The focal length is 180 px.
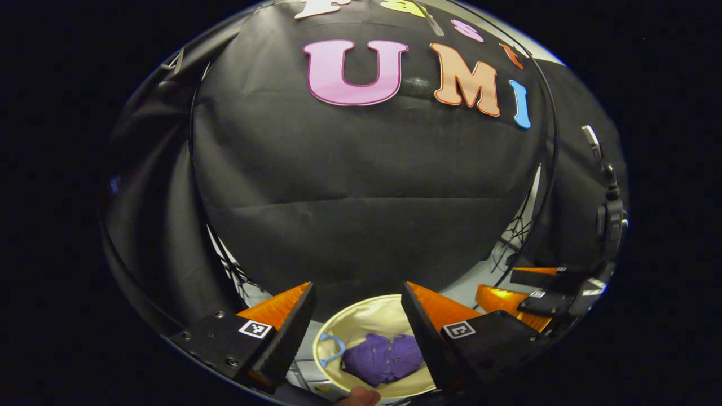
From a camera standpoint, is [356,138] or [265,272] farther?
[265,272]

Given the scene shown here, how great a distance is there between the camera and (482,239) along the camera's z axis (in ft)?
1.923

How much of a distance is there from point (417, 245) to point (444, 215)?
5.83 inches

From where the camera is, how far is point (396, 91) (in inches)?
14.82

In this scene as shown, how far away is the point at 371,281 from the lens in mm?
613

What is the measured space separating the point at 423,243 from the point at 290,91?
0.663 metres

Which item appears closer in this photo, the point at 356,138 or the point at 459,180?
the point at 356,138

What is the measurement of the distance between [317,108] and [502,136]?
1.994 feet

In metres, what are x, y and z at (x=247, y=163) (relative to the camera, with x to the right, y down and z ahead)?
(-0.280, -0.118, 0.370)

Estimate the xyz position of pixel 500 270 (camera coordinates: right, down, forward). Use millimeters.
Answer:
(964, 512, 894)

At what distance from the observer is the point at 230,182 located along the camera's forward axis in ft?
1.205

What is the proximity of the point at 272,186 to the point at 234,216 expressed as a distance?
5.89 inches

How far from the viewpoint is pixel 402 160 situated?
1.520ft

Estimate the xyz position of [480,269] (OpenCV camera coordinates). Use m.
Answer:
(0.790, 0.481, 0.933)

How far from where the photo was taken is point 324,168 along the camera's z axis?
0.436 meters

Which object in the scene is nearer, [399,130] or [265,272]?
[399,130]

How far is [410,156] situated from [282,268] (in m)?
0.544

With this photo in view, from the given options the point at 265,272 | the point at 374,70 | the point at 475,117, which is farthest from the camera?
the point at 265,272

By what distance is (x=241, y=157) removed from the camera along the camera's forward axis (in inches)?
14.13

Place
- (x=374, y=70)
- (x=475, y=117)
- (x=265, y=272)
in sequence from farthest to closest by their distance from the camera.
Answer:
1. (x=265, y=272)
2. (x=475, y=117)
3. (x=374, y=70)

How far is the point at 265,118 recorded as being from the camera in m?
0.347

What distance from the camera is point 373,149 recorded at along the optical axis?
442 millimetres

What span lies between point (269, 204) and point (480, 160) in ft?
2.138
